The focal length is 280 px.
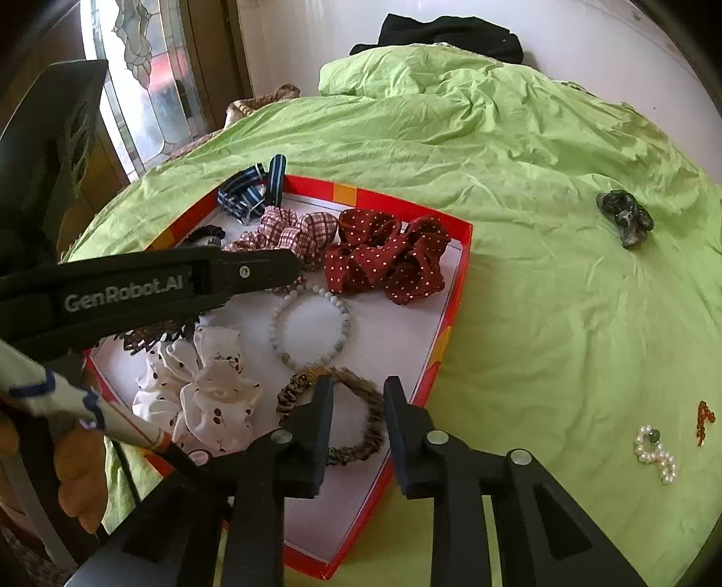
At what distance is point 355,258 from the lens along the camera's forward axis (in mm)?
180

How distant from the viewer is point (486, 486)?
0.061m

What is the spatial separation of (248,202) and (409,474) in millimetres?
267

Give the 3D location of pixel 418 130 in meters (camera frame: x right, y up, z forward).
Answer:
(0.101, 0.294, 0.373)

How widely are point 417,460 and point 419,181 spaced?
31.2 centimetres

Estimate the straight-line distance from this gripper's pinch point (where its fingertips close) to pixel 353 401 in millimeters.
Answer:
28

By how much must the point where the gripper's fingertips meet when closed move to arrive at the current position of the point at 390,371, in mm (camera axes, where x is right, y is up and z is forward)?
(19, 0, 37)

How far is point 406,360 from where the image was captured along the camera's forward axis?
17.1cm

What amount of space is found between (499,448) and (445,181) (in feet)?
0.964

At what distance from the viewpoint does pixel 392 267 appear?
17.6cm

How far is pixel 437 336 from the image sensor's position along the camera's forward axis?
0.178 m

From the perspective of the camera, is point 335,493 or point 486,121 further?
point 486,121

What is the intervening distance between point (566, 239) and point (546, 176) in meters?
0.143

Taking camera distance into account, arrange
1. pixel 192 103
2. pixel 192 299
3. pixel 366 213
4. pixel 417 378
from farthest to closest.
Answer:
pixel 192 103 → pixel 366 213 → pixel 417 378 → pixel 192 299

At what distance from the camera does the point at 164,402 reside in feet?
0.414

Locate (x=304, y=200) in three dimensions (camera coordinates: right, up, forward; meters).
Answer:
(-0.054, 0.116, 0.269)

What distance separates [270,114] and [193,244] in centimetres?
38.5

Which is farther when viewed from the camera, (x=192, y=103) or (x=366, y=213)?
(x=192, y=103)

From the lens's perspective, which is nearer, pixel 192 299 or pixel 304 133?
pixel 192 299

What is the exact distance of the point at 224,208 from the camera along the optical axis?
9.74 inches

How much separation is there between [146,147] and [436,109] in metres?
0.909

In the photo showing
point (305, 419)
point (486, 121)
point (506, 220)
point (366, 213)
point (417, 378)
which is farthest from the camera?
point (486, 121)

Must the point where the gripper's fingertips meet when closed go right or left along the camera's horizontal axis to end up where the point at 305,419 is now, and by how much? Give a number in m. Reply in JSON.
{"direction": "left", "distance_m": 0.018}

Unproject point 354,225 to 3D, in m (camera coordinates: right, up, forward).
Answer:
(-0.002, 0.067, 0.207)

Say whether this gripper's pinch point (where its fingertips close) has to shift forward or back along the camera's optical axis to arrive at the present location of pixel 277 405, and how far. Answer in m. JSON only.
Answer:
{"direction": "forward", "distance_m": 0.021}

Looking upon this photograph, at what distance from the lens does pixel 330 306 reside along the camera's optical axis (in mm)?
192

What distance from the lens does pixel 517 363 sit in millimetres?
167
